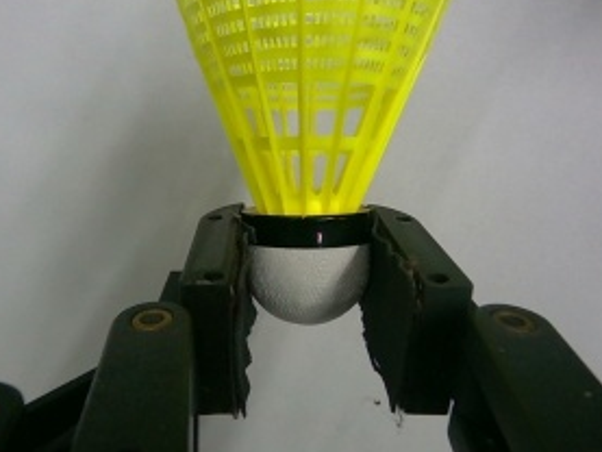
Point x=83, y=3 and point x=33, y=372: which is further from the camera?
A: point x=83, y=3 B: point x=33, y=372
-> A
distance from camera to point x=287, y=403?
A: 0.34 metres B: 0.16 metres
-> B
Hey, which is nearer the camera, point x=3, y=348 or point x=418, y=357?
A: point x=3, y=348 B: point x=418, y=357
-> B
